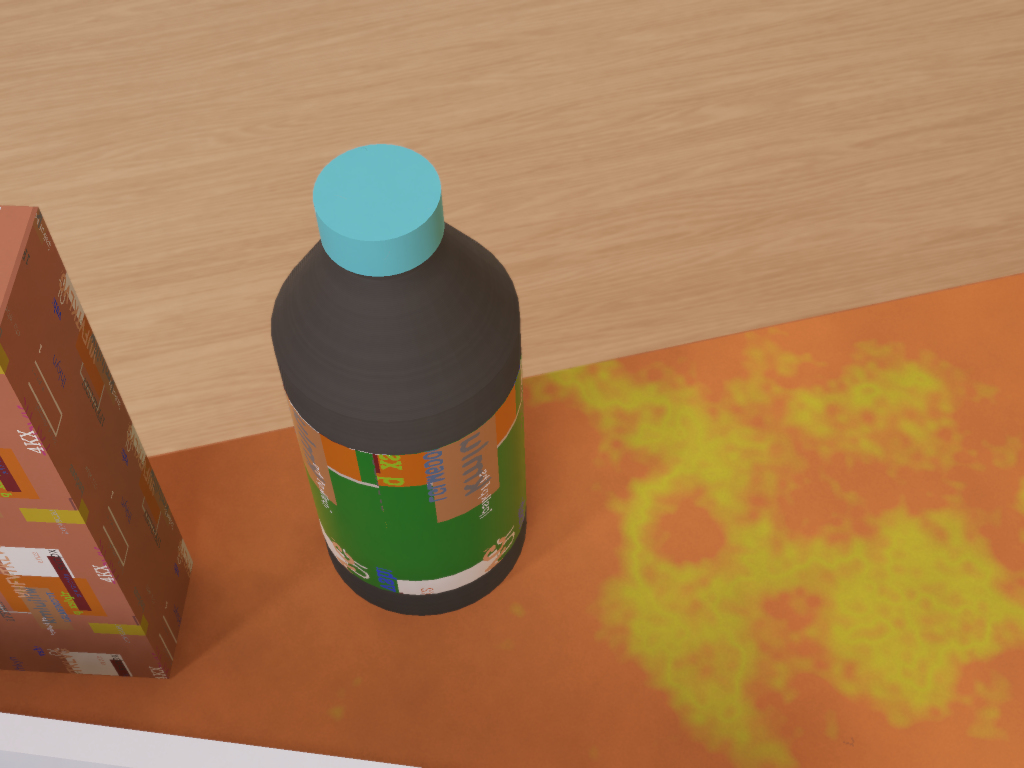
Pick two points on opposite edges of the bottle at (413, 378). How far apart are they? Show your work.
True size ≈ 6.2 cm
Opposite edges: (283, 384), (521, 374)
Apparent size = sqrt((521 - 283)^2 + (384 - 374)^2) = 238 px
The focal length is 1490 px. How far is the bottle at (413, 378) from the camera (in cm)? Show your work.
Distance from the camera = focal length * true size / apparent size = 1490 * 6.2 / 238 = 38.8 cm
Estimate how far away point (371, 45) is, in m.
1.514
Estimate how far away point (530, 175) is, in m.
1.411
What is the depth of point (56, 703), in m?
0.450
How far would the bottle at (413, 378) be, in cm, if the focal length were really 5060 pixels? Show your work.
Distance from the camera = focal length * true size / apparent size = 5060 * 6.2 / 238 = 131.8 cm
